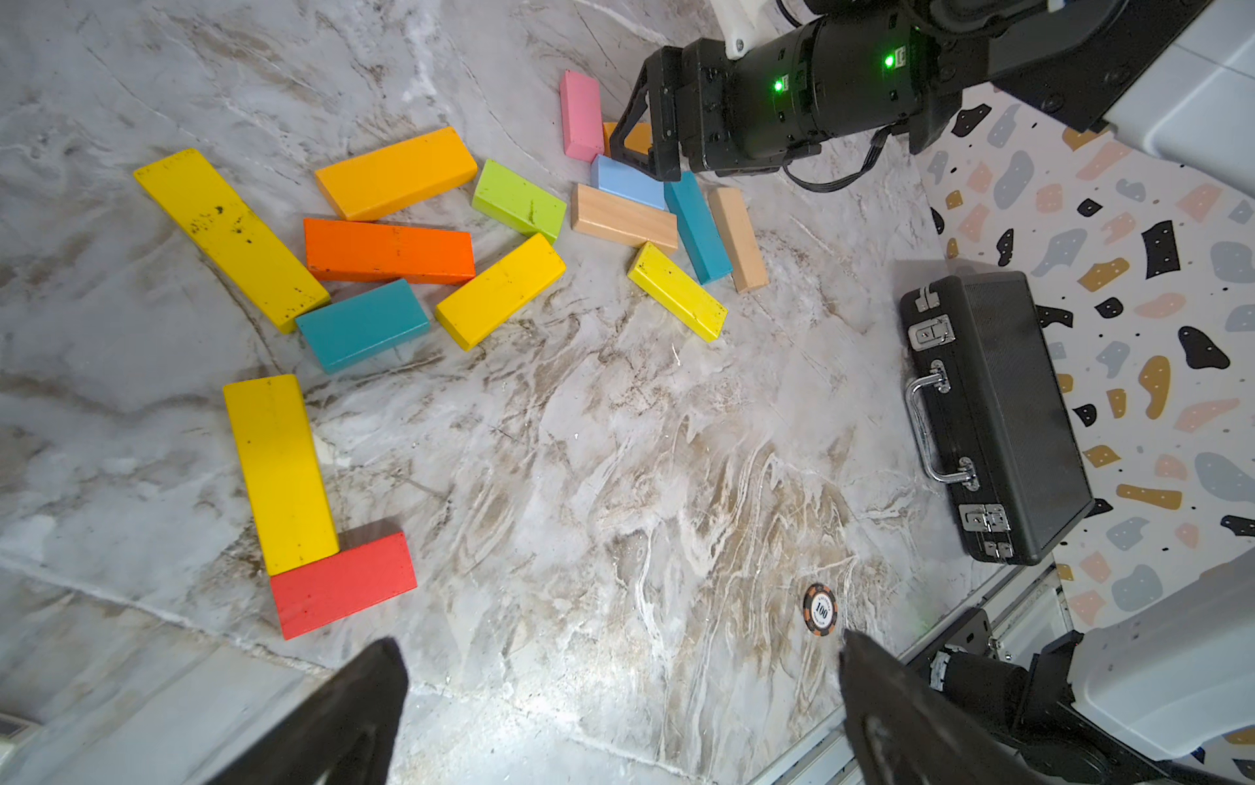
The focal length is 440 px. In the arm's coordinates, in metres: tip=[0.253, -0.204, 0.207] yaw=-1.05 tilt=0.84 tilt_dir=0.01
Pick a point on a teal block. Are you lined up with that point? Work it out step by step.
Teal block: pixel (376, 320)
Where the gripper would land if it went straight down: (463, 573)
Error right in the picture ≈ -0.060 m
Error up in the picture ≈ 0.132 m
Picture right, in the arm's axes = (cos(yaw), sin(yaw)) = (cos(-1.05), sin(-1.05)) = (0.498, -0.867)
Picture up, in the arm's axes = (-sin(yaw), cos(yaw)) = (0.867, 0.498)
Move = error right * picture right + error up * picture up = -0.060 * (0.498, -0.867) + 0.132 * (0.867, 0.498) = (0.085, 0.118) m
Target = tip + move = (0.253, -0.204) + (0.085, 0.118) = (0.338, -0.086) m
Distance to move = sqrt(0.085^2 + 0.118^2) = 0.145 m
Lined up (within 0.02 m)? 0.145 >= 0.02, so no
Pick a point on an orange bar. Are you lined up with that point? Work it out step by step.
Orange bar: pixel (350, 252)
Where the gripper would land if it went straight down: (463, 573)
Error right in the picture ≈ -0.078 m
Error up in the picture ≈ 0.169 m
Picture right, in the arm's axes = (cos(yaw), sin(yaw)) = (cos(-1.05), sin(-1.05)) = (0.498, -0.867)
Picture up, in the arm's axes = (-sin(yaw), cos(yaw)) = (0.867, 0.498)
Move = error right * picture right + error up * picture up = -0.078 * (0.498, -0.867) + 0.169 * (0.867, 0.498) = (0.108, 0.152) m
Target = tip + move = (0.253, -0.204) + (0.108, 0.152) = (0.361, -0.052) m
Distance to move = sqrt(0.108^2 + 0.152^2) = 0.186 m
Lined up (within 0.02 m)? 0.186 >= 0.02, so no
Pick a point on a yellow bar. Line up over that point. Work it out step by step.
Yellow bar: pixel (655, 273)
Where the gripper would land if it went straight down: (463, 573)
Error right in the picture ≈ 0.126 m
Error up in the picture ≈ 0.206 m
Picture right, in the arm's axes = (cos(yaw), sin(yaw)) = (cos(-1.05), sin(-1.05)) = (0.498, -0.867)
Picture up, in the arm's axes = (-sin(yaw), cos(yaw)) = (0.867, 0.498)
Move = error right * picture right + error up * picture up = 0.126 * (0.498, -0.867) + 0.206 * (0.867, 0.498) = (0.241, -0.007) m
Target = tip + move = (0.253, -0.204) + (0.241, -0.007) = (0.494, -0.211) m
Distance to move = sqrt(0.241^2 + (-0.007)^2) = 0.241 m
Lined up to begin with (within 0.02 m)? 0.241 >= 0.02, so no
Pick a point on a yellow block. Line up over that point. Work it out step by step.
Yellow block: pixel (180, 181)
Where the gripper would land if it went straight down: (463, 573)
Error right in the picture ≈ -0.154 m
Error up in the picture ≈ 0.185 m
Picture right, in the arm's axes = (cos(yaw), sin(yaw)) = (cos(-1.05), sin(-1.05)) = (0.498, -0.867)
Picture up, in the arm's axes = (-sin(yaw), cos(yaw)) = (0.867, 0.498)
Move = error right * picture right + error up * picture up = -0.154 * (0.498, -0.867) + 0.185 * (0.867, 0.498) = (0.084, 0.226) m
Target = tip + move = (0.253, -0.204) + (0.084, 0.226) = (0.337, 0.022) m
Distance to move = sqrt(0.084^2 + 0.226^2) = 0.241 m
Lined up to begin with (within 0.02 m)? 0.241 >= 0.02, so no
